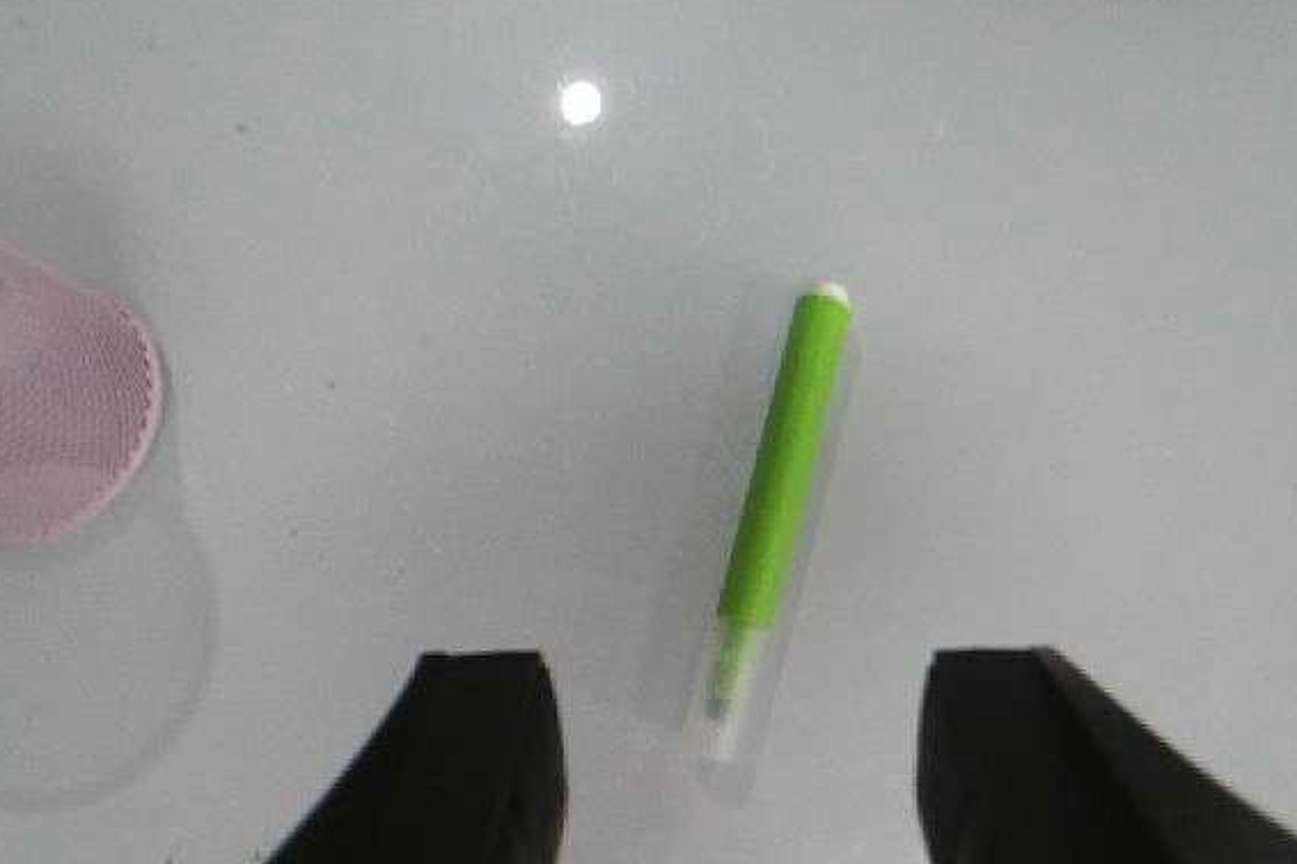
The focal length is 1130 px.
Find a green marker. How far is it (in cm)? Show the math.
Position in the image: (794, 436)
Edges: (743, 512), (801, 527)
Apparent span = √((801 - 743)² + (527 - 512)²) = 60 px
Physical span ≈ 1.6 cm
Distance = focal length × physical span / apparent span = 1130 × 1.6 / 60 = 30.1 cm
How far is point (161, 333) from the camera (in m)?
0.335
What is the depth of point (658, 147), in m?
0.339
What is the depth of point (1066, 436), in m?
0.313
